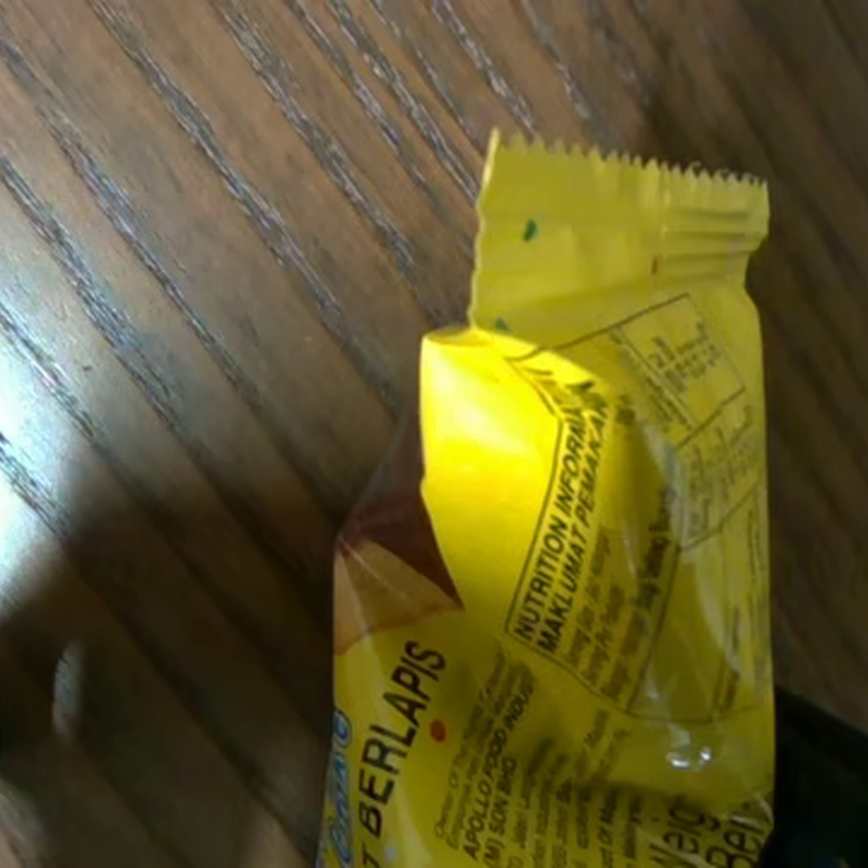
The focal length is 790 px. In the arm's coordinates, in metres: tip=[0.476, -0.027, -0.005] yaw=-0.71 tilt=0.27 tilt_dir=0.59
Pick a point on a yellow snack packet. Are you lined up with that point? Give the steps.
Yellow snack packet: at (558, 683)
Where the gripper would land: (337, 711)
Gap right in the picture ≈ 0.018 m
Gap up in the picture ≈ 0.016 m
Picture right, in the arm's axes = (cos(yaw), sin(yaw)) = (cos(-0.71), sin(-0.71)) = (0.758, -0.652)
Picture up, in the arm's axes = (-sin(yaw), cos(yaw)) = (0.652, 0.758)
Move = gap right × picture right + gap up × picture up = 0.018 × (0.758, -0.652) + 0.016 × (0.652, 0.758) = (0.024, 0.000) m
Goal = tip + move = (0.476, -0.027) + (0.024, 0.000) = (0.500, -0.027) m
Distance to move = √(0.024² + 0.000²) = 0.024 m
Lined up (within 0.02 m)? 0.024 ≥ 0.02, so no
